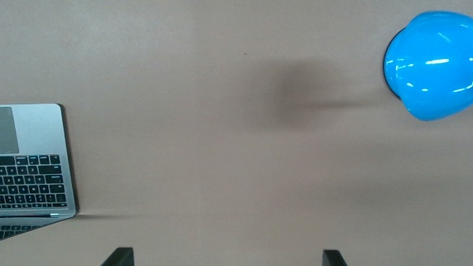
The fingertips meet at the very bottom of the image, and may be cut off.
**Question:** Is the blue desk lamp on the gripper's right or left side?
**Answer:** The answer is right.

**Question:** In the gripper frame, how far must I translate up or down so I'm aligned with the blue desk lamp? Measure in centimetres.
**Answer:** The blue desk lamp is 11.6 centimetres up.

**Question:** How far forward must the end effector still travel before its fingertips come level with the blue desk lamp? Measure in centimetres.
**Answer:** Approximately 14.7 centimetres.

